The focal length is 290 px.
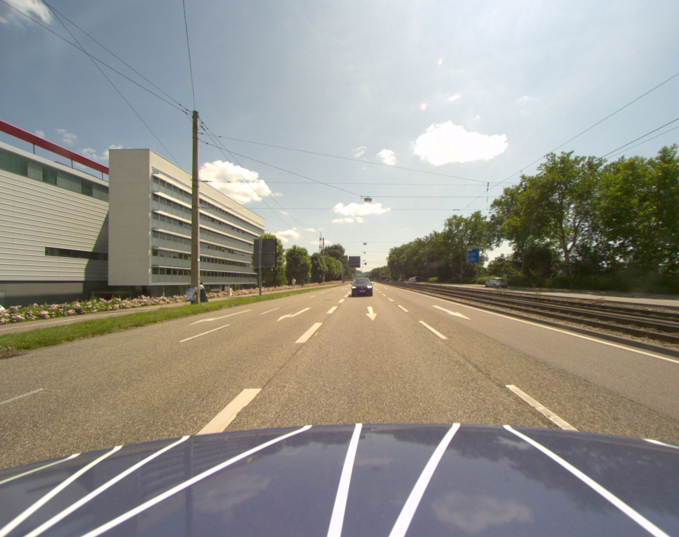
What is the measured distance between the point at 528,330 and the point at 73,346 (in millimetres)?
13117

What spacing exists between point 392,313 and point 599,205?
29.4 m

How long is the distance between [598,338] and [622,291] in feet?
88.2

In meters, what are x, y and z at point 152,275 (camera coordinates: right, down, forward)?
(-33.76, 1.43, 55.33)

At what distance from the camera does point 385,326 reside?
9.62m

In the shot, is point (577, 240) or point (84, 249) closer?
point (577, 240)

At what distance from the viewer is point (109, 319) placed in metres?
13.4

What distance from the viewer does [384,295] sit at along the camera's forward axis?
25721mm

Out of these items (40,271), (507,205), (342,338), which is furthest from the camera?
(40,271)

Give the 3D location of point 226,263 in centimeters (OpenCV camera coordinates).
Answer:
(-3074, -117, 8247)

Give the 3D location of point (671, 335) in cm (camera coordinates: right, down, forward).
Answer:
(913, 184, 717)

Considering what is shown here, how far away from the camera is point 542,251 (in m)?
40.6

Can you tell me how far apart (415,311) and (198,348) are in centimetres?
949

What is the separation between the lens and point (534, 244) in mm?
43280

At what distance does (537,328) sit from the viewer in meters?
8.41

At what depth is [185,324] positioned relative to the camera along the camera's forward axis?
1205 centimetres

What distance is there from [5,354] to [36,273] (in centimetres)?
6278

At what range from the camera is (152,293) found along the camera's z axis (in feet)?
231

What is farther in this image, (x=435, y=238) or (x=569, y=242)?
(x=435, y=238)

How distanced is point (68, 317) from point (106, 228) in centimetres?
6500

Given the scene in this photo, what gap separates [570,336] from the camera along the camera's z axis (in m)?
7.24

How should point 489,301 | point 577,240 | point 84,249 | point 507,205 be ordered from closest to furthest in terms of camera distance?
point 489,301
point 577,240
point 507,205
point 84,249

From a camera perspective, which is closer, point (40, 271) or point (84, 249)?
point (40, 271)
